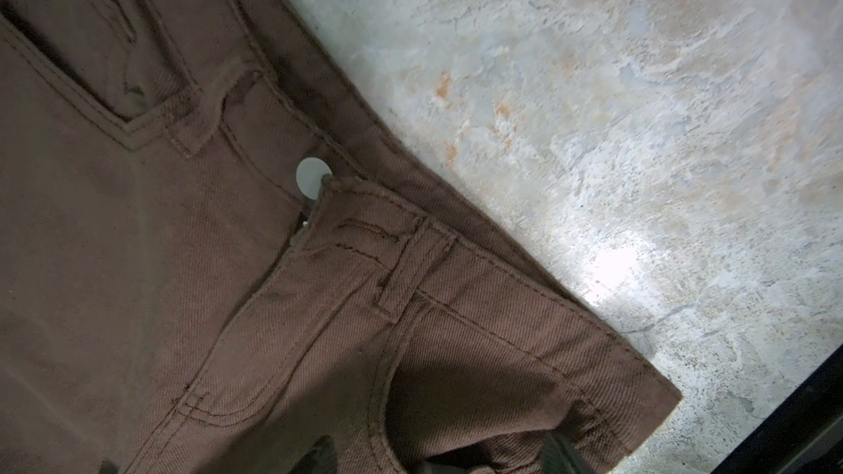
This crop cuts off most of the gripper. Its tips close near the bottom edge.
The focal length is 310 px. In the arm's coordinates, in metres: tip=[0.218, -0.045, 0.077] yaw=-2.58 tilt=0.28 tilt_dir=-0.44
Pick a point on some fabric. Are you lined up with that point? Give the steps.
Fabric: at (213, 321)
Where the gripper would land: (454, 350)
Offset right in the image ≈ -0.128 m
Offset up in the image ≈ 0.009 m
Image right, in the arm's axes = (cos(yaw), sin(yaw)) = (cos(-2.58), sin(-2.58)) = (-0.846, -0.533)
Image up, in the arm's axes = (-sin(yaw), cos(yaw)) = (0.533, -0.846)
Move = offset right × image right + offset up × image up = -0.128 × (-0.846, -0.533) + 0.009 × (0.533, -0.846) = (0.113, 0.061) m
New position = tip + move = (0.218, -0.045) + (0.113, 0.061) = (0.331, 0.016) m
Distance to move = √(0.113² + 0.061²) = 0.128 m
Lined up (within 0.02 m)? 0.128 ≥ 0.02, so no
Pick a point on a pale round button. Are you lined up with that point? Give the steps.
Pale round button: at (312, 169)
Where the gripper would land: (454, 350)
Offset right in the image ≈ -0.066 m
Offset up in the image ≈ 0.081 m
Image right, in the arm's axes = (cos(yaw), sin(yaw)) = (cos(-2.58), sin(-2.58)) = (-0.846, -0.533)
Image up, in the arm's axes = (-sin(yaw), cos(yaw)) = (0.533, -0.846)
Move = offset right × image right + offset up × image up = -0.066 × (-0.846, -0.533) + 0.081 × (0.533, -0.846) = (0.099, -0.033) m
New position = tip + move = (0.218, -0.045) + (0.099, -0.033) = (0.317, -0.078) m
Distance to move = √(0.099² + (-0.033)²) = 0.104 m
Lined up (within 0.02 m)? 0.104 ≥ 0.02, so no
